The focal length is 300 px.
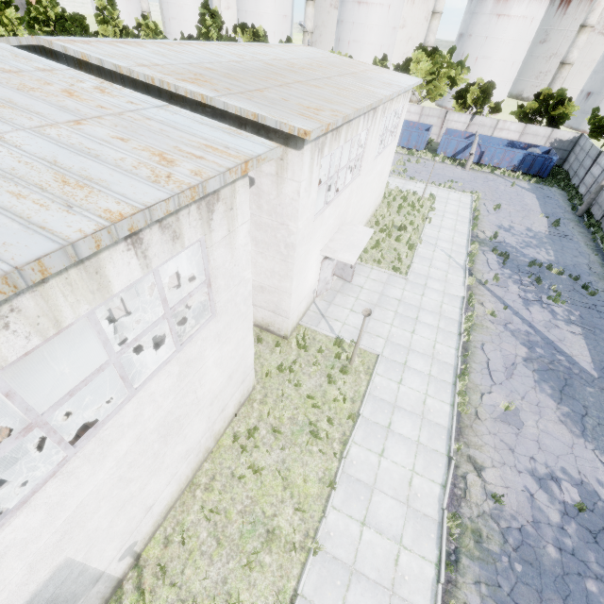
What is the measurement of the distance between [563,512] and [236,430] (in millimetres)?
10084

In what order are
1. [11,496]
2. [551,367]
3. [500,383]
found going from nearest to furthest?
[11,496], [500,383], [551,367]

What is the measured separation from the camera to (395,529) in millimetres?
8188

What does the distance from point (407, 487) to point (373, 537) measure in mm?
1744

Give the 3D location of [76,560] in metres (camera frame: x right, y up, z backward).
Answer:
(-3.91, -4.48, -5.24)

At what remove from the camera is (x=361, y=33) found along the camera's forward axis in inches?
2384

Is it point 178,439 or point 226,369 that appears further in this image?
point 226,369

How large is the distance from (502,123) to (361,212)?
32595mm

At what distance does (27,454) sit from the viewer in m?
8.10

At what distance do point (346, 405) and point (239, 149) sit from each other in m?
8.86

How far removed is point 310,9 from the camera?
61594mm

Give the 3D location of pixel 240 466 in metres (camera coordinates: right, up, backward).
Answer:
(-1.85, -4.93, -9.04)

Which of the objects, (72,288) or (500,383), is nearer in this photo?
(72,288)

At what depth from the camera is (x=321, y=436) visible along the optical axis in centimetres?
989

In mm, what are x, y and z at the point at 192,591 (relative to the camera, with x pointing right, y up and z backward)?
(-2547, -6701, -6996)

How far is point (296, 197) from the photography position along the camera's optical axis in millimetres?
8688

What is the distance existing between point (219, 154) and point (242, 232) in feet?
5.64

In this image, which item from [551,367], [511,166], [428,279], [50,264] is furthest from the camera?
[511,166]

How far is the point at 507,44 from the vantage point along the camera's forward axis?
53.4 m

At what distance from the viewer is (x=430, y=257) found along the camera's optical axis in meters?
18.8

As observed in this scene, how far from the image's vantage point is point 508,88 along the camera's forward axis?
194ft

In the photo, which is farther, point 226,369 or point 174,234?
point 226,369

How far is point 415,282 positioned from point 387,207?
8.77 meters
